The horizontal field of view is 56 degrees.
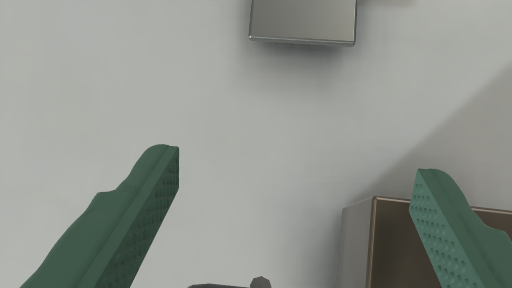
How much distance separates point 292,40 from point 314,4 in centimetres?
2.4

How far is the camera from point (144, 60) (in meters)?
0.290

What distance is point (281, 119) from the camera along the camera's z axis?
0.919 ft

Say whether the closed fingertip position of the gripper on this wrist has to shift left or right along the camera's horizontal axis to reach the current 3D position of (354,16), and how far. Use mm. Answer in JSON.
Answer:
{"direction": "right", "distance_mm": 41}

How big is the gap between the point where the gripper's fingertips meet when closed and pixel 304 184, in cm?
10.6

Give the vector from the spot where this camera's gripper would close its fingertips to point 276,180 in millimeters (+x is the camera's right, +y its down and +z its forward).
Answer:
(-2, 9, 106)

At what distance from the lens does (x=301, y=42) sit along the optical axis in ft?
0.877

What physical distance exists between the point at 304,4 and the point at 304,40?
0.021m

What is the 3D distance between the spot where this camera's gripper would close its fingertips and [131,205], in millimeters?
62

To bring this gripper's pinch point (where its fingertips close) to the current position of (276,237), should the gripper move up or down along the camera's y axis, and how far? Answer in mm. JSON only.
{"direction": "down", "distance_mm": 40}

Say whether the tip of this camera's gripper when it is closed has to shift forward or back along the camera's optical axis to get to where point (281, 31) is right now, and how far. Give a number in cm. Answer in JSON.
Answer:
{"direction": "forward", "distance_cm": 9.9}

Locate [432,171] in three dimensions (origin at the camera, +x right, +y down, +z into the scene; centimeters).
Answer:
(5.8, 0.9, 15.9)

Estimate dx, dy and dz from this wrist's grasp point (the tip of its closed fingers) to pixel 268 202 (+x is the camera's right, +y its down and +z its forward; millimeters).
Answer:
(-6, 21, 104)

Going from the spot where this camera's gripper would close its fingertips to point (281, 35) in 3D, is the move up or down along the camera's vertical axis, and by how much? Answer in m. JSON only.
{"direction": "up", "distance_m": 0.072}

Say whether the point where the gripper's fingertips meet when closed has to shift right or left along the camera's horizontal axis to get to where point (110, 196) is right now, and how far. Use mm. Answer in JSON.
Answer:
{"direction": "left", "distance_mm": 52}

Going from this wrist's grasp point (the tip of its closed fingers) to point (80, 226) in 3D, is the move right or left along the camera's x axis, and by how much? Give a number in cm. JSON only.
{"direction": "left", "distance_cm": 5.5}

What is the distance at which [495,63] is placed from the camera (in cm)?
28.2

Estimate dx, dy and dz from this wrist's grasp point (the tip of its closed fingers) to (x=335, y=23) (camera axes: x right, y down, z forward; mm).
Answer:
(31, -79, 99)

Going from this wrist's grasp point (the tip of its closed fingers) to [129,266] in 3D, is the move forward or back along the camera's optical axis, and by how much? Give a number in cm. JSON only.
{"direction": "back", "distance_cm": 4.9}

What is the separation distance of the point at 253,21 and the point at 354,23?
0.056 m
